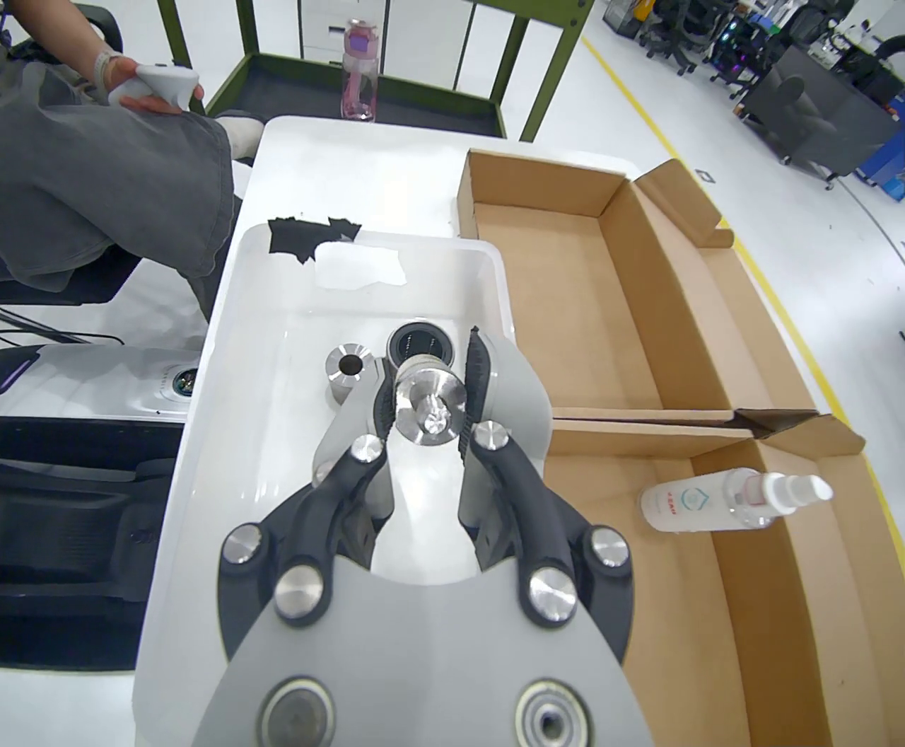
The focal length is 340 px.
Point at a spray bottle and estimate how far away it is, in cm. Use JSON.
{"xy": [713, 499], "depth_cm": 22.1}
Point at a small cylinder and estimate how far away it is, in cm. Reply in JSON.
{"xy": [347, 368], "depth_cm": 26.9}
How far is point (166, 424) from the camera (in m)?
0.471
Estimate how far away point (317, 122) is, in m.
0.475
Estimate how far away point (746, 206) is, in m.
1.918
